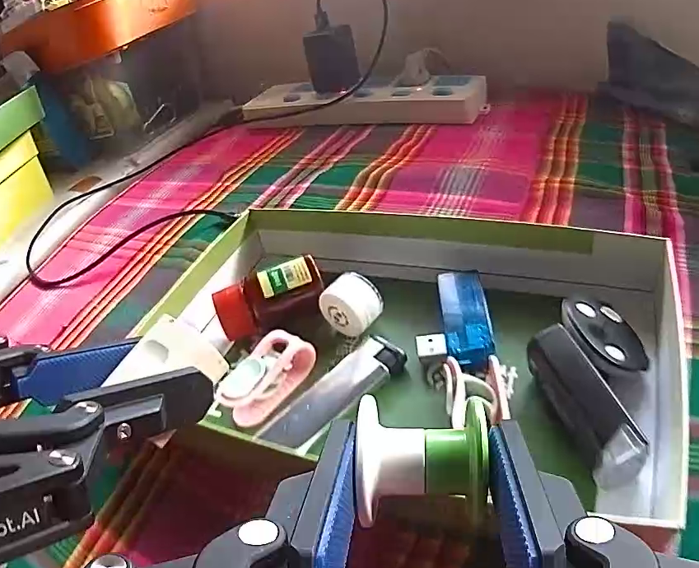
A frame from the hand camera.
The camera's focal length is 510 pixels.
The green-white spool at (423, 466) or the point at (654, 295): which one is farther away from the camera? -> The point at (654, 295)
How far back from the lens is the point at (356, 81)? (in m) -> 0.509 metres
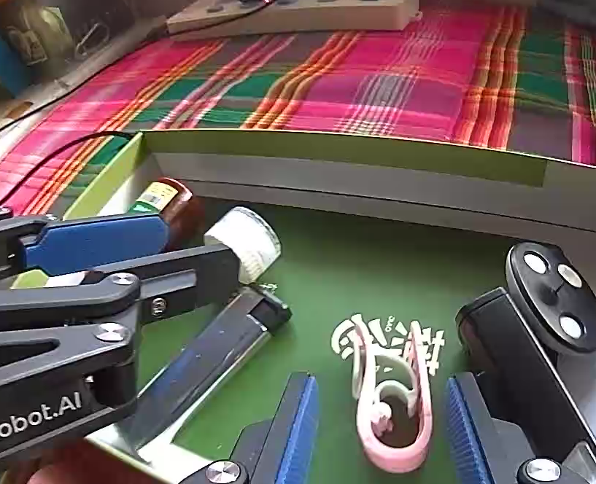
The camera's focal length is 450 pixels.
The curved pink clip at (395, 410) or the point at (30, 155): which one is farther away from the camera? -> The point at (30, 155)
How far back from the lens is the point at (464, 108)? (in m) -> 0.246 metres
